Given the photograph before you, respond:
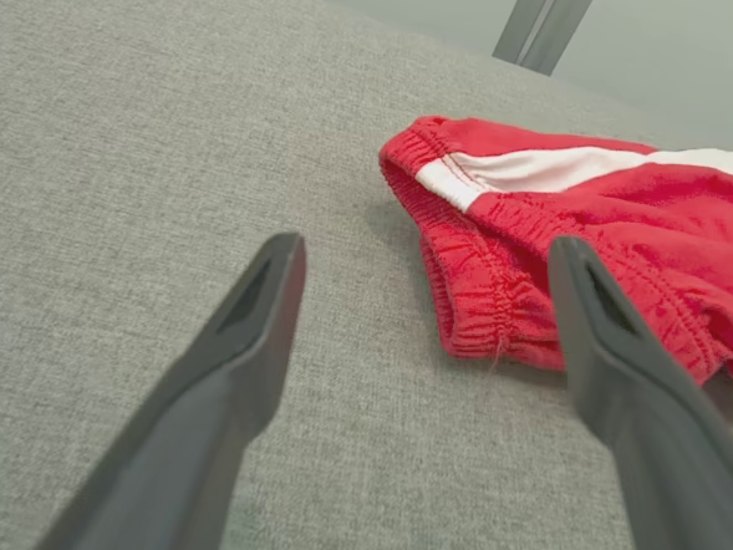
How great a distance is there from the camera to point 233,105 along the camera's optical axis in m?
0.259

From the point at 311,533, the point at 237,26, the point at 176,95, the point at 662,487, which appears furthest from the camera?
the point at 237,26

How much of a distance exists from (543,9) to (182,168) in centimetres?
58.3

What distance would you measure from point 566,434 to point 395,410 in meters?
0.057

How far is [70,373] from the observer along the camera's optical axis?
0.167 metres

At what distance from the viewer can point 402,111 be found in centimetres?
29.4

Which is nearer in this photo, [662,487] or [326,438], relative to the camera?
[662,487]

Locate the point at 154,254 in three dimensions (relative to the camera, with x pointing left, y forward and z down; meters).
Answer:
(0.066, 0.197, -0.007)

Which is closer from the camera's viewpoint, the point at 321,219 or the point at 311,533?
the point at 311,533

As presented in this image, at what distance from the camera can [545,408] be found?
0.199 m

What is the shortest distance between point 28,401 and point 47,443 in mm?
13

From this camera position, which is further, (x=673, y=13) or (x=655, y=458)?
(x=673, y=13)

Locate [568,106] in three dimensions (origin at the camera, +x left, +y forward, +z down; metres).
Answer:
(-0.128, 0.369, -0.107)

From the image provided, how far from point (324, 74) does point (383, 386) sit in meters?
0.176

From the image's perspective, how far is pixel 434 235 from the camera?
0.642ft

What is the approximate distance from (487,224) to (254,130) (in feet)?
0.371

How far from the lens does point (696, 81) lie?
702 millimetres

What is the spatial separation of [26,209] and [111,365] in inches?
2.52

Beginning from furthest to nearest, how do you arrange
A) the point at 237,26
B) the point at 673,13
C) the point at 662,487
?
1. the point at 673,13
2. the point at 237,26
3. the point at 662,487

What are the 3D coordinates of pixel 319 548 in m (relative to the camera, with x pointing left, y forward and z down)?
(0.011, 0.158, 0.068)

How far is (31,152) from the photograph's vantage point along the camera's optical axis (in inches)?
8.35

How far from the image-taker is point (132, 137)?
23.0 cm

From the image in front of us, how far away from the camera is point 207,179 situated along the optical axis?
0.736ft
